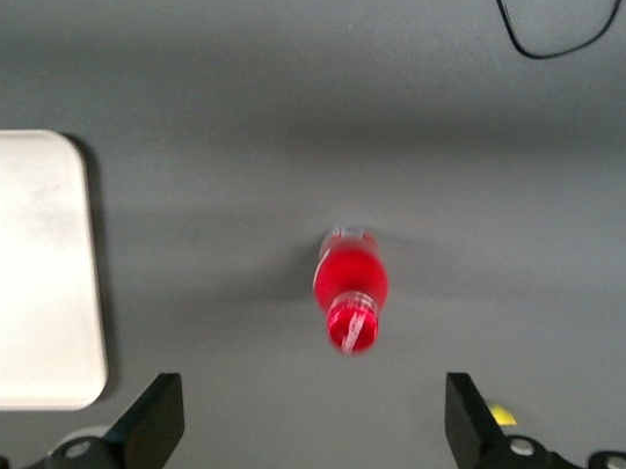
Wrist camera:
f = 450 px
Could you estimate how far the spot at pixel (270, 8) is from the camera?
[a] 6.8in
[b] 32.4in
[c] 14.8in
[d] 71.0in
c
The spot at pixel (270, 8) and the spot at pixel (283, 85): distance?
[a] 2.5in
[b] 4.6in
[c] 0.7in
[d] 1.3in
a
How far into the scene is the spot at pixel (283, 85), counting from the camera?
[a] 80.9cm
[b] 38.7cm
b
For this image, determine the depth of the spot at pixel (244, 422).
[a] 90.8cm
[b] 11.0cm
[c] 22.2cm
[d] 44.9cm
d
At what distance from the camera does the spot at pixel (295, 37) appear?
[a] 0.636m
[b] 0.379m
b
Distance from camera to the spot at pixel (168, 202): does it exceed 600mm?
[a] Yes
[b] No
b
